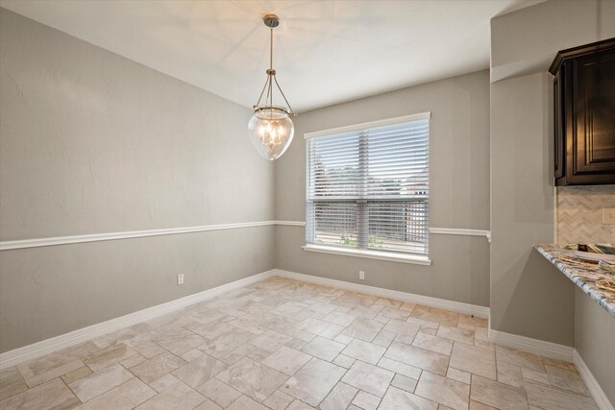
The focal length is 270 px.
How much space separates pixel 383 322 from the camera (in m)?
2.98

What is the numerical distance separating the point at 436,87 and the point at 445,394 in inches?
126

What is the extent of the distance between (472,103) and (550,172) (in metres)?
1.26

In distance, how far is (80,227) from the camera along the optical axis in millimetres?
2594

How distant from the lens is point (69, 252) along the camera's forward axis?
8.30ft

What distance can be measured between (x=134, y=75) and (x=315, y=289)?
139 inches

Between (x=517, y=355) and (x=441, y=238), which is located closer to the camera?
(x=517, y=355)

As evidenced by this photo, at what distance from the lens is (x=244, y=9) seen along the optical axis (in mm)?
2160

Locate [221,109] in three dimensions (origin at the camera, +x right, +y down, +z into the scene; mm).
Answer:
(-1243, -1375, 3932)

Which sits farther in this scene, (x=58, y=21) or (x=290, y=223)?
(x=290, y=223)

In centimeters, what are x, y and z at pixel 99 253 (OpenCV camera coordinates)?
(-209, 48, 273)

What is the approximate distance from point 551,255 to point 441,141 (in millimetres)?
1815

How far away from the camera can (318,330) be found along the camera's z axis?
2.79 metres

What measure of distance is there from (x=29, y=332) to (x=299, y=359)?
228 centimetres

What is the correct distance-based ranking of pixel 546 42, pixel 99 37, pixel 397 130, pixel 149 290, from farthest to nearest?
pixel 397 130
pixel 149 290
pixel 99 37
pixel 546 42

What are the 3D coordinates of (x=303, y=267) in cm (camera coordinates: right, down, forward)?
(-7, 104, 453)

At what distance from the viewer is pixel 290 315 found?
10.4 ft

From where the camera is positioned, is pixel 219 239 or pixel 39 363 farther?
pixel 219 239

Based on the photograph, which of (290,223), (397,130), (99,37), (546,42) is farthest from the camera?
(290,223)

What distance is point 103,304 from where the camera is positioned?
2.74 m

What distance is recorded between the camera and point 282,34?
2.49 metres

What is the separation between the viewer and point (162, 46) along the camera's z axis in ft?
8.86

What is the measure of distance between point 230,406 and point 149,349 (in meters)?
1.13
